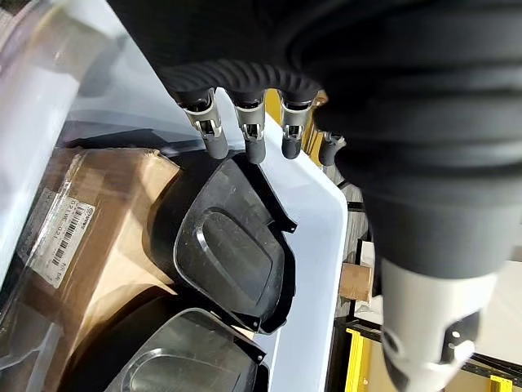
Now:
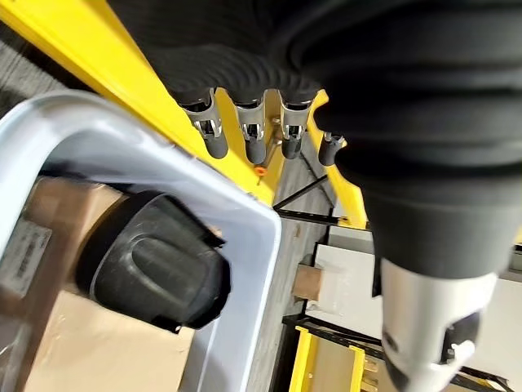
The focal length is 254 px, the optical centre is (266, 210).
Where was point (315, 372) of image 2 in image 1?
[370, 378]
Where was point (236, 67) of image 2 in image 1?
on the gripper
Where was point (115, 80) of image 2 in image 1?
hidden
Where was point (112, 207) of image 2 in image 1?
[182, 173]
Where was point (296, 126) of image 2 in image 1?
on the gripper
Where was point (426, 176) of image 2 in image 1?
on the gripper
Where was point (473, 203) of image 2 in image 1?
on the gripper
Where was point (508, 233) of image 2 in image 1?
on the gripper
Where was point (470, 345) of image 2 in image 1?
on the gripper
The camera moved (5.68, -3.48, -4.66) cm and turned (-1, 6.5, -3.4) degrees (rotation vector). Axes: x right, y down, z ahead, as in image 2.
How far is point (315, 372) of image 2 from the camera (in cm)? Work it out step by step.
In image 1: (370, 378)
Lens distortion: small
Without the rotation = (370, 378) rotated by (1, -6.5, 3.4) degrees = (327, 371)
Disparity in x = 327 − 315 = 12 px
Pixels from centre = 327 − 266 = 61 px
Depth = (focal length × move right − pixels from centre × move ahead) / disparity = (254 × 5.68 − 61 × (-4.66)) / 12 = (1442.72 − (-284.26)) / 12 = 1726.98 / 12 = 143.9 cm
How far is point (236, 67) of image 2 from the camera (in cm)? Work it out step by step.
In image 1: it moves with the camera, so can't triangulate
Estimated depth ≈ 8.0 cm
